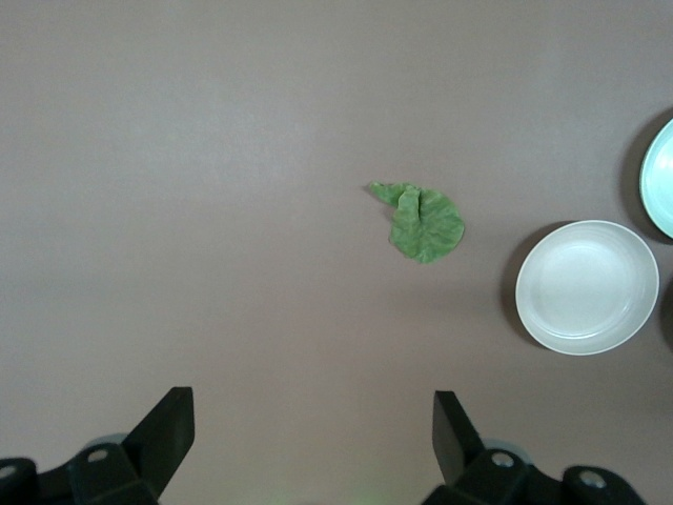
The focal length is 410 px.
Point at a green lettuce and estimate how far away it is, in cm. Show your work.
Location: (428, 226)
Endpoints: (408, 183), (438, 259)
Size in pixels = √((438 - 408)² + (259 - 183)²) = 82 px
Actual size ≈ 12.0 cm
Distance from the camera = focal length · actual size / size in pixels = 410 · 12.0 / 82 = 60.0 cm
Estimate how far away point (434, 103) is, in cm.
56.5
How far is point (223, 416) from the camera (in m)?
0.667
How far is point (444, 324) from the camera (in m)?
0.621
